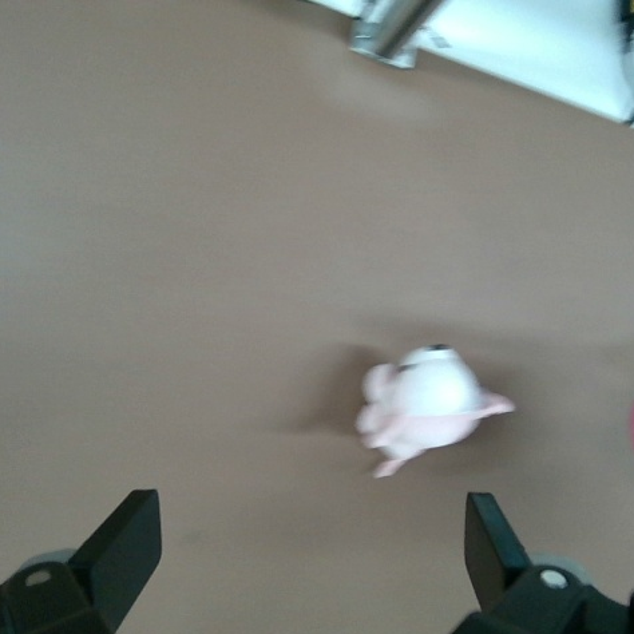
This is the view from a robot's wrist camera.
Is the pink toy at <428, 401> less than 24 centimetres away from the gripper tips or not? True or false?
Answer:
False.
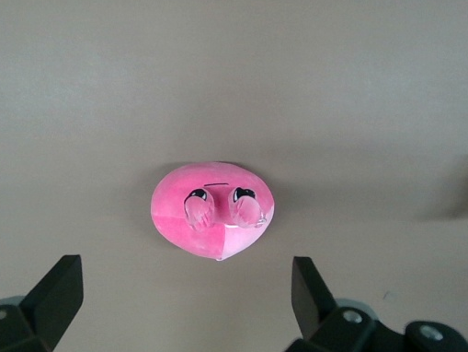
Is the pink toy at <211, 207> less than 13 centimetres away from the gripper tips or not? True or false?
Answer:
False.
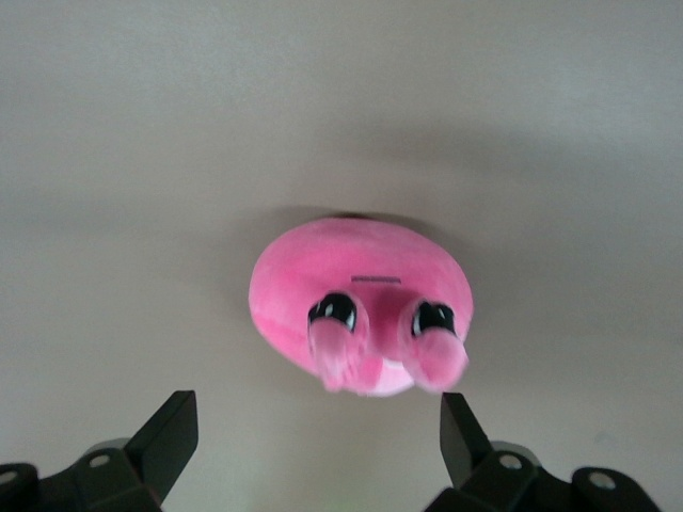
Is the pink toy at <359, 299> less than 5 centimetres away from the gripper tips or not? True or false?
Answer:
False.
